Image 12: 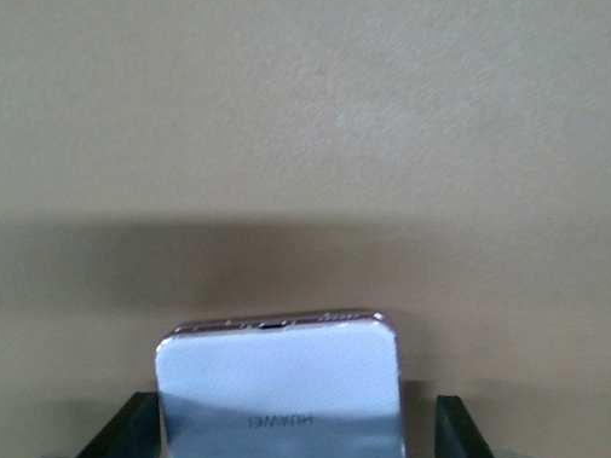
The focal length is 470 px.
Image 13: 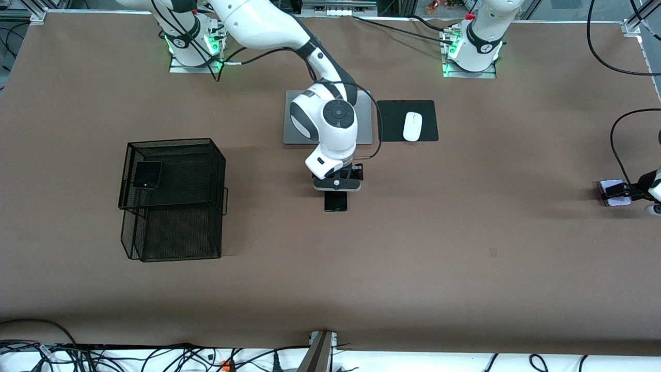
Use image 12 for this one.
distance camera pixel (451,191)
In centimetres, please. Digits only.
15.0
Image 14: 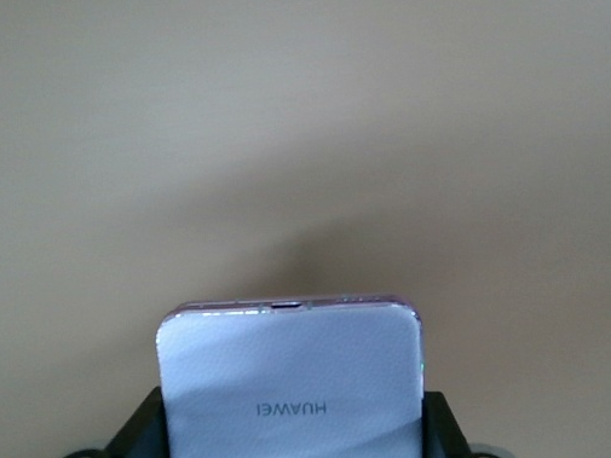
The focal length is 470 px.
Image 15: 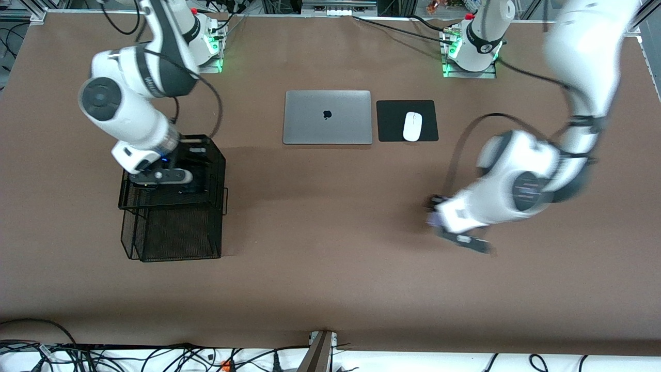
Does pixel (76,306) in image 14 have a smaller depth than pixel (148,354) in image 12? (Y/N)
N.
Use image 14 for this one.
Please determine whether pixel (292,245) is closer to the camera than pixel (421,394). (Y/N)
N.
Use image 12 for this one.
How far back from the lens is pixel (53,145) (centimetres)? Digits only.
15.0
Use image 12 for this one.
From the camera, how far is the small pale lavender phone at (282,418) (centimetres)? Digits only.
13.8
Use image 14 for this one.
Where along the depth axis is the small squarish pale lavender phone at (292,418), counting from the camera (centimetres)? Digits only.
13.8
